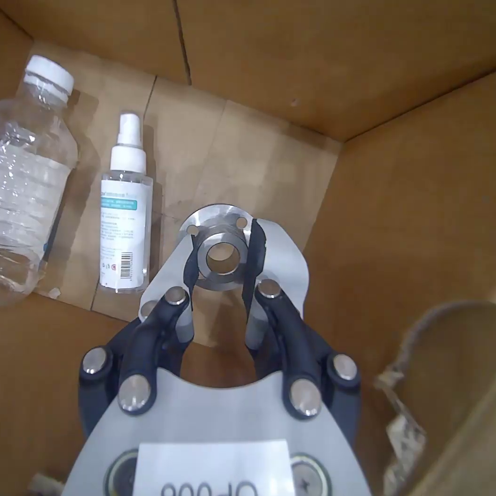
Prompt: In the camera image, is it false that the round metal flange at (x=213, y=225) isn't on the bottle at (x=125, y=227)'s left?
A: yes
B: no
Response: B

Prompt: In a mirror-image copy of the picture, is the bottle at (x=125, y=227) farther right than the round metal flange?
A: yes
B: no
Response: A

